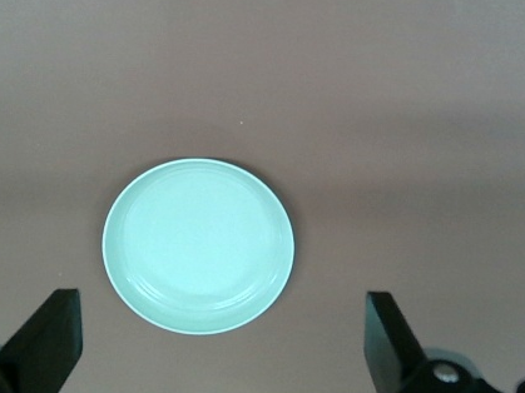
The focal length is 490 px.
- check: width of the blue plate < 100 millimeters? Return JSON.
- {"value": false}
